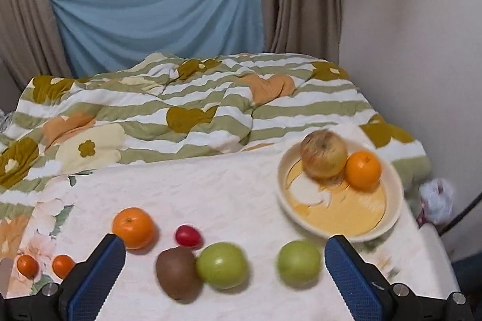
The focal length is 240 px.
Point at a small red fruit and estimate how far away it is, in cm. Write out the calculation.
Position in the image: (188, 236)
Edges: (174, 232), (203, 240)
Size in pixels = sqrt((203 - 174)^2 + (240 - 232)^2) = 30 px
Physical size ≈ 3.7 cm
Depth = focal length * physical size / size in pixels = 240 * 3.7 / 30 = 29.6 cm
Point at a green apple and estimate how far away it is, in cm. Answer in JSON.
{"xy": [222, 266], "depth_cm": 23.9}
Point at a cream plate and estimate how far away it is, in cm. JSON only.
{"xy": [391, 216], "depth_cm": 26.5}
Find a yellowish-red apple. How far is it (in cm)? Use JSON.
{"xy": [324, 155], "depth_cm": 31.5}
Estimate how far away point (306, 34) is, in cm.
125.6
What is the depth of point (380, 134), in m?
0.550
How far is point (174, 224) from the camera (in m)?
0.333
